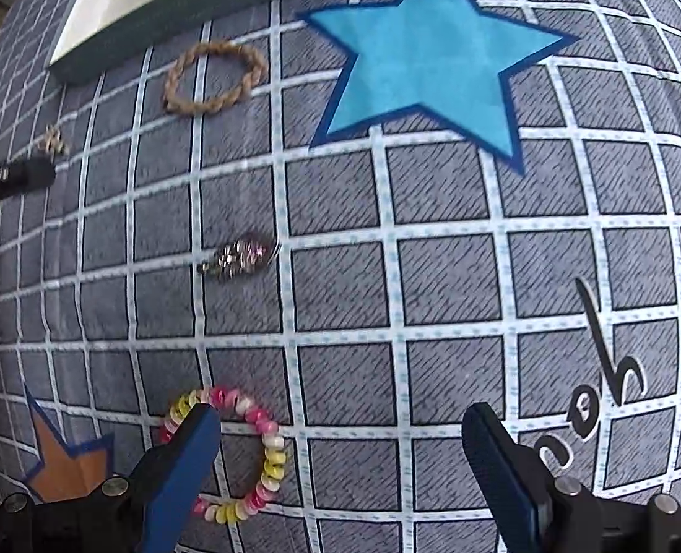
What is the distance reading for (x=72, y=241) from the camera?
0.191m

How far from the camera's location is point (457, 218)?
14.4 centimetres

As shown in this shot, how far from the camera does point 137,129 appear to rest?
0.185 meters

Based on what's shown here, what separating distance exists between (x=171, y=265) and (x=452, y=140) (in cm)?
13.9

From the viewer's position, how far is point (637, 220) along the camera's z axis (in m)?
0.125

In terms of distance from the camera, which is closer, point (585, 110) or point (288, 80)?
point (585, 110)

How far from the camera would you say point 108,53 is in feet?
0.599

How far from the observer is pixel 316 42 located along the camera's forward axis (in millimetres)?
165

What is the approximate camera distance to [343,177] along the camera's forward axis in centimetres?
15.5

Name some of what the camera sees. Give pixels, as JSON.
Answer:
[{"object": "braided ring", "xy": [216, 77]}]

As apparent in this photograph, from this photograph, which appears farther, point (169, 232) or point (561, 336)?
point (169, 232)

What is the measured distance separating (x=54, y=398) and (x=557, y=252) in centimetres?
29.2

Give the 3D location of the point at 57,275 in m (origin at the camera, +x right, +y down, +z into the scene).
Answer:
(-0.178, -0.005, 0.192)

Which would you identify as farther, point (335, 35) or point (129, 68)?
point (129, 68)

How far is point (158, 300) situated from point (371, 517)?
5.57 inches

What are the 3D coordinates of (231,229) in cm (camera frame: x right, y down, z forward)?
(-4.8, -2.2, 16.5)

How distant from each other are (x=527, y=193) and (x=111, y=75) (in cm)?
26.0

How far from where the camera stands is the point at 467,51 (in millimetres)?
148
